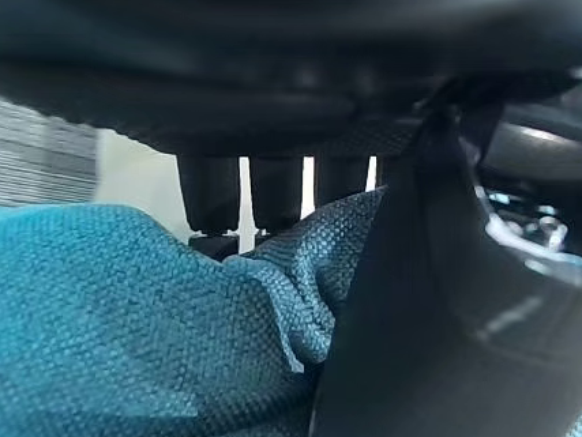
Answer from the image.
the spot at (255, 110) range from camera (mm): 71
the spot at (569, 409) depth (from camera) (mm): 68
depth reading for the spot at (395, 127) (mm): 73
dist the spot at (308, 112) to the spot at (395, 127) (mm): 16
